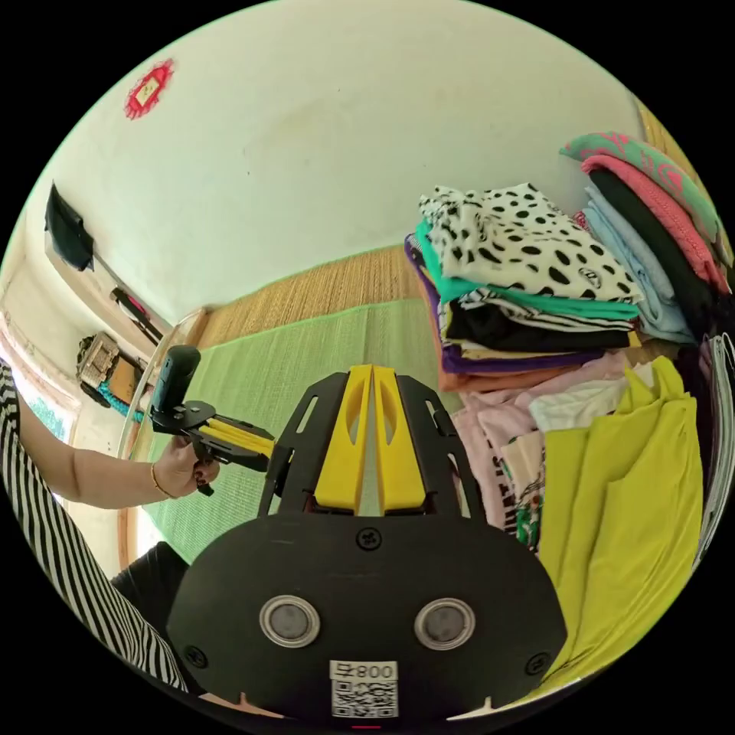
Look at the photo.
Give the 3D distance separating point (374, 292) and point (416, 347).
Somewhere around 0.266 meters.

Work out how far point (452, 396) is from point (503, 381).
The distance is about 0.104 meters.

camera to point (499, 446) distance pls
Its depth is about 0.297 meters.

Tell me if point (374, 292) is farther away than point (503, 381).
yes

